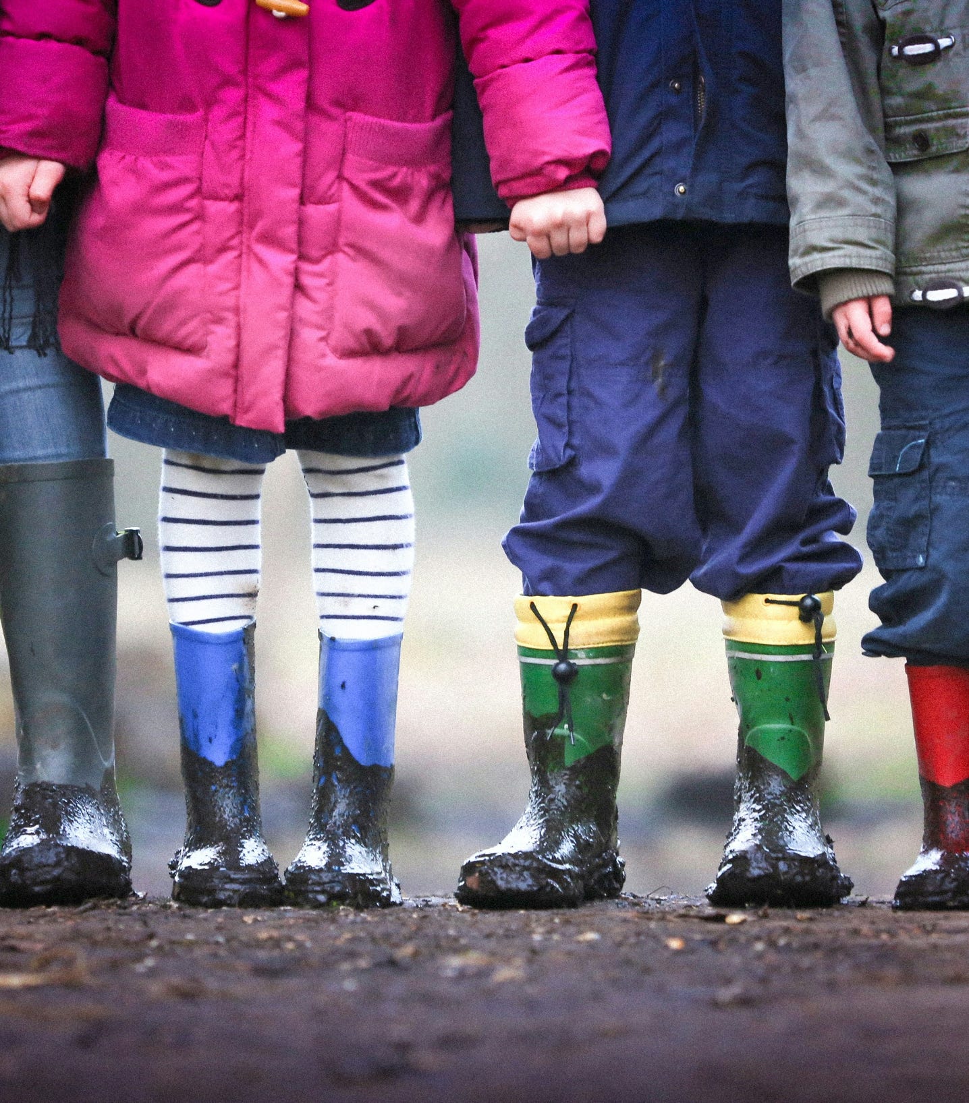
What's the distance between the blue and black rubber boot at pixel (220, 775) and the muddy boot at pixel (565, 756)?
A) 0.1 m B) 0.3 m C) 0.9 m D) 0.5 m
B
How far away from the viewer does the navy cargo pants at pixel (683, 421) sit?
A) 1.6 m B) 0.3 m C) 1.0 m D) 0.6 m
A
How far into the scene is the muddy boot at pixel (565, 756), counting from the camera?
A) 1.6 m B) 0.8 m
A
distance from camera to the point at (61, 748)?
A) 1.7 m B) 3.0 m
A
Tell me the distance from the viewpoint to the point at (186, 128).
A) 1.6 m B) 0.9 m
A
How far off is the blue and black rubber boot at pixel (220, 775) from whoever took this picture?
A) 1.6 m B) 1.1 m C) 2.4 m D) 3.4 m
A
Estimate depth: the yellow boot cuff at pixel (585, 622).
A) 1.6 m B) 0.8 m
A
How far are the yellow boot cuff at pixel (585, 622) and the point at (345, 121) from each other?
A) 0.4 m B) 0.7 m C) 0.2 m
A
